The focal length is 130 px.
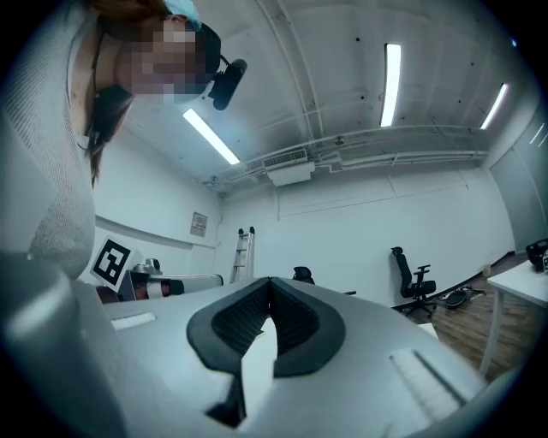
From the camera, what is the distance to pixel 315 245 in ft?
7.418

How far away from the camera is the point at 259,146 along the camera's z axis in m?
2.449

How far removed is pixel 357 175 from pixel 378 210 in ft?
2.750

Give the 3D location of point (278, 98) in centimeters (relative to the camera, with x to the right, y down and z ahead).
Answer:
(9.9, -174.8, 158.4)

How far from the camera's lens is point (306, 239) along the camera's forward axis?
2.367 m

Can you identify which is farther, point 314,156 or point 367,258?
point 314,156

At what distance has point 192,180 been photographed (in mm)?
2695

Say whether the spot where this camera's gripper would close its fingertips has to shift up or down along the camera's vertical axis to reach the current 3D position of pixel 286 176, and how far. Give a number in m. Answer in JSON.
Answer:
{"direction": "up", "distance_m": 0.793}

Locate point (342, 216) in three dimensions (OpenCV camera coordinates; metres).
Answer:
(1.304, 0.042, 2.247)

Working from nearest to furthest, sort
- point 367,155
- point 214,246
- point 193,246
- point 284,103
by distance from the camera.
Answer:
point 284,103
point 367,155
point 193,246
point 214,246

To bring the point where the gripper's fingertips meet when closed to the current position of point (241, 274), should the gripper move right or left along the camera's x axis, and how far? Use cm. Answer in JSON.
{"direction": "left", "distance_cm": 63.0}

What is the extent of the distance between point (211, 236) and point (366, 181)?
370.2cm

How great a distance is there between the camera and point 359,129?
2092 millimetres

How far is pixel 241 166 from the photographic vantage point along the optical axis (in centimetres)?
267.2

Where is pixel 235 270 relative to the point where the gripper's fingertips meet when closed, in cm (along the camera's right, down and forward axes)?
(-74.4, 112.9, 239.2)

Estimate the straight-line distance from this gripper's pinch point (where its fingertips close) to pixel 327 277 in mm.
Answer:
2359

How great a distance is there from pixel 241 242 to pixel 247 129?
7.495 feet

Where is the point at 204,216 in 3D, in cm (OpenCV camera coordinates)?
(-162.9, 5.5, 289.6)

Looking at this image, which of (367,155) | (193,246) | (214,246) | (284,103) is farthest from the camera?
(214,246)

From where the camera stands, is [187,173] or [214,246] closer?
[187,173]

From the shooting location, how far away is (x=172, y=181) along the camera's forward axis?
2220 mm

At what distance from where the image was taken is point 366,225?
2.007m

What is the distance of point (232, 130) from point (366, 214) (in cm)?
286.9

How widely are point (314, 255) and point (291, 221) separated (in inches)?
32.05

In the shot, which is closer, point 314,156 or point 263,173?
point 314,156

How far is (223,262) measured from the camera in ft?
9.285

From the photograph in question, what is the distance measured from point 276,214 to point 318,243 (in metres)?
1.070
